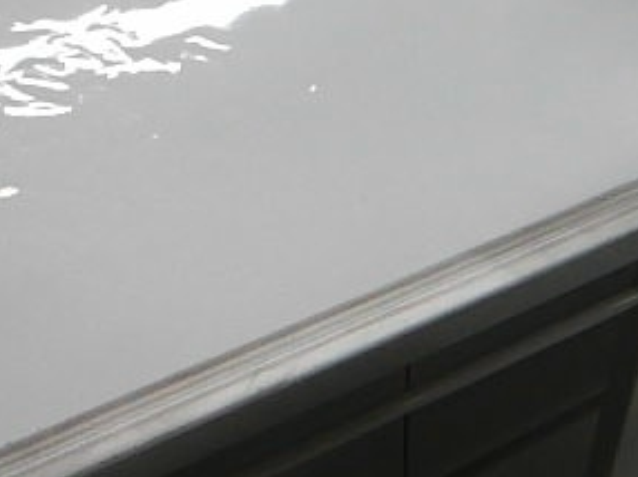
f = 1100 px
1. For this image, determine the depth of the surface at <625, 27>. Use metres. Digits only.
0.413
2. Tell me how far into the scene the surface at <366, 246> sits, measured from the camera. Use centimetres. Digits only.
38.8
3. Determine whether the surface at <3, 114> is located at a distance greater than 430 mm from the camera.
nope
